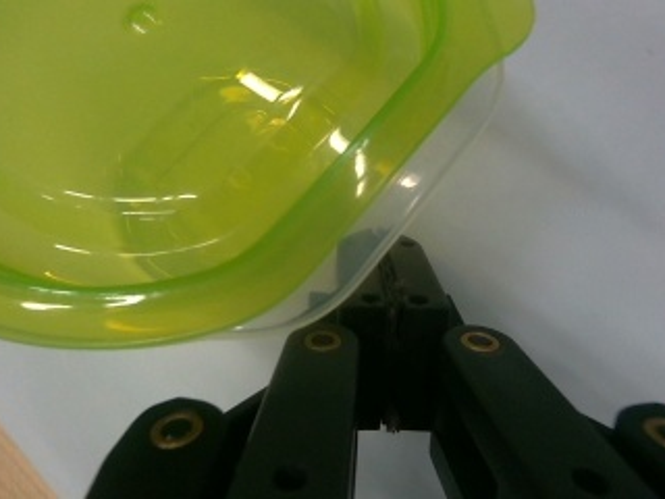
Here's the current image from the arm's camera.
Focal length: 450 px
Compare the depth of the surface at column 231, row 317 and the surface at column 11, row 156; which is closer to the camera? Should be the surface at column 231, row 317.
Compare the depth of the surface at column 1, row 400 and the surface at column 408, row 396; which is closer to the camera? Should be the surface at column 408, row 396.
What is the depth value of the surface at column 495, row 271? 4.5in.
